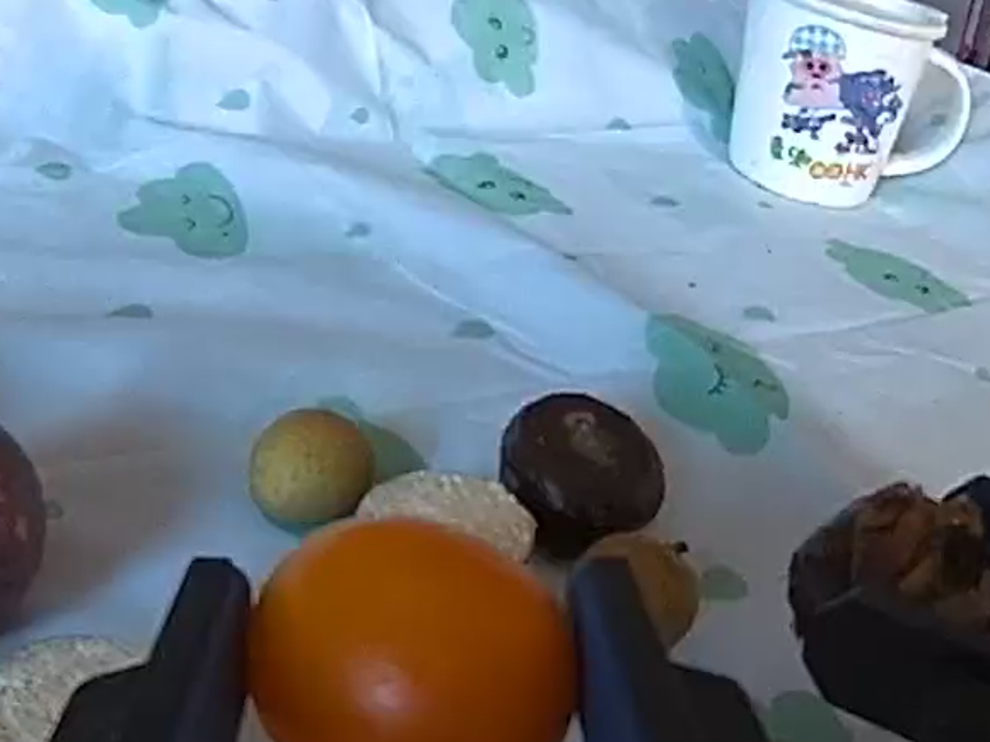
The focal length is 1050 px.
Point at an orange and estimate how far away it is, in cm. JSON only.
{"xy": [413, 672], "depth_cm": 10.1}
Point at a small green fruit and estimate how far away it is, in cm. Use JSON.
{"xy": [311, 468], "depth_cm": 22.0}
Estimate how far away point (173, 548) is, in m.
0.21
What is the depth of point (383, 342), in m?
0.30
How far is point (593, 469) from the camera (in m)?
0.23
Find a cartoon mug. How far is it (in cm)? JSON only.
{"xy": [840, 106], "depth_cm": 42.8}
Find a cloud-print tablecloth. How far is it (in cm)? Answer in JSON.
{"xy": [268, 183], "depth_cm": 37.7}
